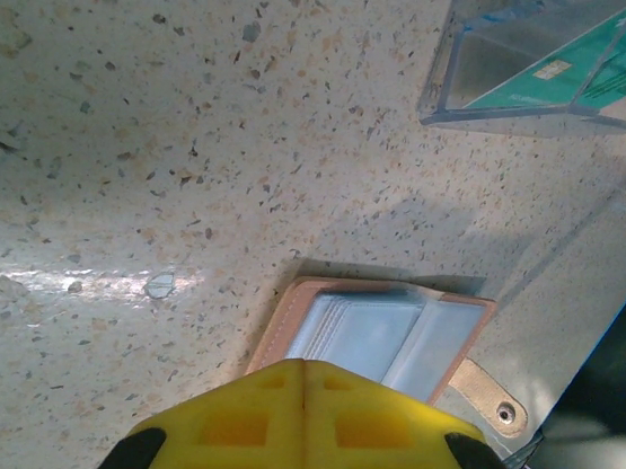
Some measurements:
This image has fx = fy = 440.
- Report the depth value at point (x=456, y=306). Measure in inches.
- 9 inches
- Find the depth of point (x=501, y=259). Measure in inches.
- 10 inches
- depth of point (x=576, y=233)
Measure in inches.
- 13 inches
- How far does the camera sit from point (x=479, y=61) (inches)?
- 6 inches
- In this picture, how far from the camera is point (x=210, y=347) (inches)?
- 6 inches
